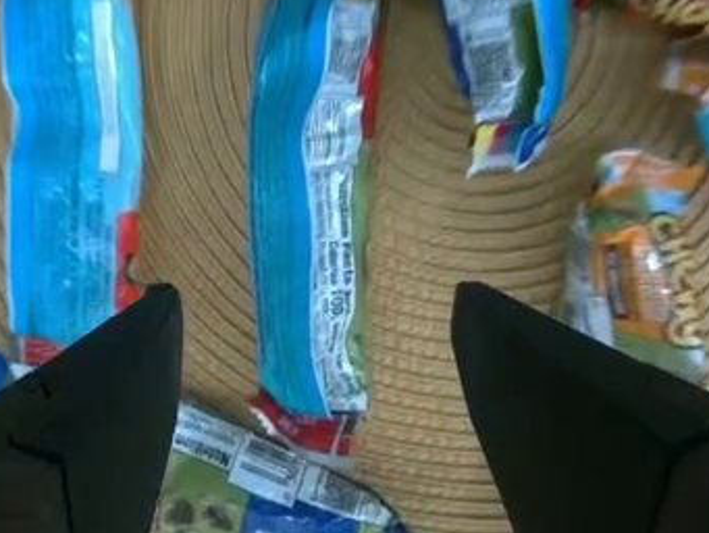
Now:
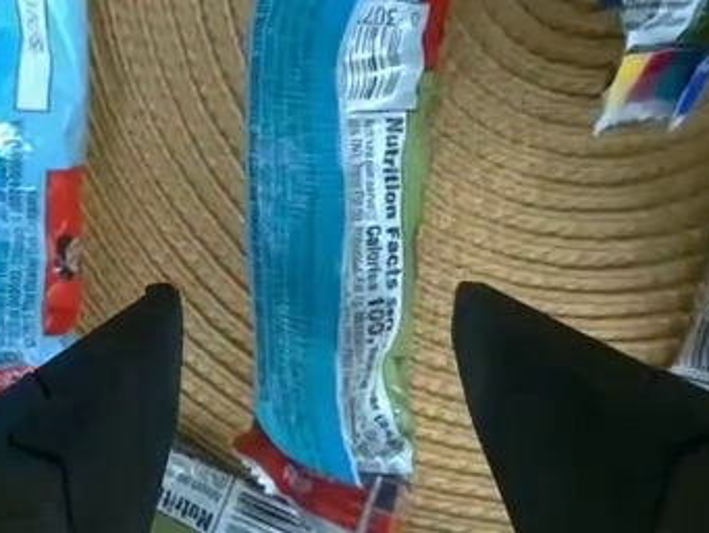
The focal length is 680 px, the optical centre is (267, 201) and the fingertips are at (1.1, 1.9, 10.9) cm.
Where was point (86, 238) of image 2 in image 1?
[142, 257]
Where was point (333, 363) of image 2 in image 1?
[308, 335]
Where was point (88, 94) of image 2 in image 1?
[142, 162]
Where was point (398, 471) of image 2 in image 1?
[356, 409]
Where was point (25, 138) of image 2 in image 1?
[104, 190]
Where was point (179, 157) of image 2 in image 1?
[203, 202]
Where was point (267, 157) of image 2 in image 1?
[260, 198]
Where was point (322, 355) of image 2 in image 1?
[301, 330]
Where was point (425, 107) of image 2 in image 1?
[366, 163]
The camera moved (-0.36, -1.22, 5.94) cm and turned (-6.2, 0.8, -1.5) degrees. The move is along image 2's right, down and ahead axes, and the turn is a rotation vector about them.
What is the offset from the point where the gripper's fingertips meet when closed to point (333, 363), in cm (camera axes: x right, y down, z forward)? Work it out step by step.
Same point in image 1: (308, 335)
Lens distortion: small
With the camera's turn undone = (308, 335) rotated by (6.2, -0.8, 1.5) degrees = (295, 261)
Parallax in y = 261 − 363 = -102 px
Pixels from centre = 261 − 201 = 60 px
Depth = (focal length × move down − pixels from centre × move ahead) / parallax = (680 × (-1.22) − 60 × 5.94) / (-102) = (-829.6 − 356.4) / (-102) = -1186 / (-102) = 11.6 cm
Right of the camera = (x − centre x) × depth / focal length = (333 − 267) × 11.6 / 680 = 1.1 cm
Down from the camera = (y − centre y) × depth / focal length = (363 − 201) × 11.6 / 680 = 2.8 cm
From the fingertips = (right, down, depth) − fingertips = (1.1, 2.8, 11.6) − (1.1, 1.9, 10.9) = (0.0, 0.9, 0.7) cm
Between the fingers? maybe
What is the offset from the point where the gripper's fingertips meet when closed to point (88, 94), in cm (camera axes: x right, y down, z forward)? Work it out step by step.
Same point in image 1: (142, 162)
Lens distortion: small
With the camera's turn undone = (142, 162) rotated by (6.2, -0.8, 1.5) degrees = (133, 84)
Parallax in x = 133 − 88 = 45 px
Pixels from centre = 133 − 267 = -134 px
Depth = (focal length × move right − pixels from centre × move ahead) / parallax = (680 × (-0.36) − (-134) × 5.94) / 45 = (-244.8 − (-795.96)) / 45 = 551.16 / 45 = 12.2 cm
Right of the camera = (x − centre x) × depth / focal length = (88 − 267) × 12.2 / 680 = -3.2 cm
Down from the camera = (y − centre y) × depth / focal length = (94 − 201) × 12.2 / 680 = -1.9 cm
From the fingertips = (right, down, depth) − fingertips = (-3.2, -1.9, 12.2) − (1.1, 1.9, 10.9) = (-4.3, -3.8, 1.3) cm
Between the fingers? no
